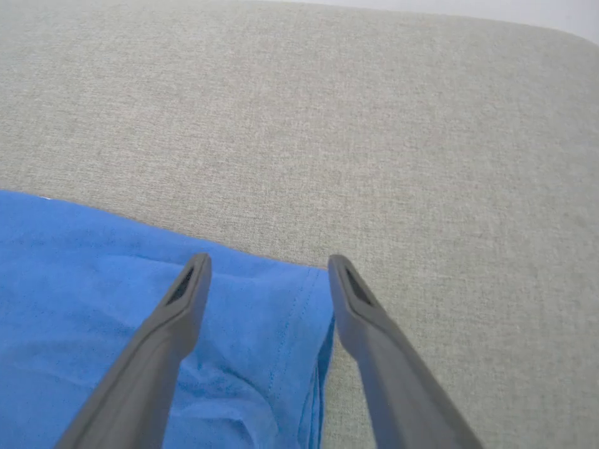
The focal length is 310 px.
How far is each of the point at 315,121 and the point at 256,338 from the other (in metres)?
0.167

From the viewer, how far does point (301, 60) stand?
282 mm

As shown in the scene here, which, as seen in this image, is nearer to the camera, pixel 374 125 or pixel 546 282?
pixel 546 282

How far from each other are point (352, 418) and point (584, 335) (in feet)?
0.471

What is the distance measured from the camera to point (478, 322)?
0.178 m

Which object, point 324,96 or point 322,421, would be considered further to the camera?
point 324,96

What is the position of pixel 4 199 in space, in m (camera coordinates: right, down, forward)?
(-0.180, -0.016, 0.170)

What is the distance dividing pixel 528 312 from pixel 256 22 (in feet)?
1.076

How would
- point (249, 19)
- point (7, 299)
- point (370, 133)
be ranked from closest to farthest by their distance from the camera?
point (7, 299) → point (370, 133) → point (249, 19)

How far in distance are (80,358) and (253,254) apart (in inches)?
4.07

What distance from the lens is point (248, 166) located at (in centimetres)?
21.7

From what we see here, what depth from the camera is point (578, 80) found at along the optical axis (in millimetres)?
291

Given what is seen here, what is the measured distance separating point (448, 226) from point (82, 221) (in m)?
0.223

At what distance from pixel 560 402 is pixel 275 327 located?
158 millimetres

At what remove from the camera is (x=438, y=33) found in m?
0.314

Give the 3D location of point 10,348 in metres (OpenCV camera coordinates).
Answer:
(-0.140, 0.060, 0.129)

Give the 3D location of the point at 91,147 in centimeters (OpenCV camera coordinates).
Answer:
(-15.7, -5.9, 22.3)

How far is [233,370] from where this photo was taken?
144 mm

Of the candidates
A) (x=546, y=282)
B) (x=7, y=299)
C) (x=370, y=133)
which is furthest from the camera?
(x=370, y=133)

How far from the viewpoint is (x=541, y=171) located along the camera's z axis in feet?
0.767

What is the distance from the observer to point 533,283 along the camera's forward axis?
19.1 centimetres

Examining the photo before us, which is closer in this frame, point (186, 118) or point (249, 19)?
point (186, 118)

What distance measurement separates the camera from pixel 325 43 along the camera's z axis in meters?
0.296
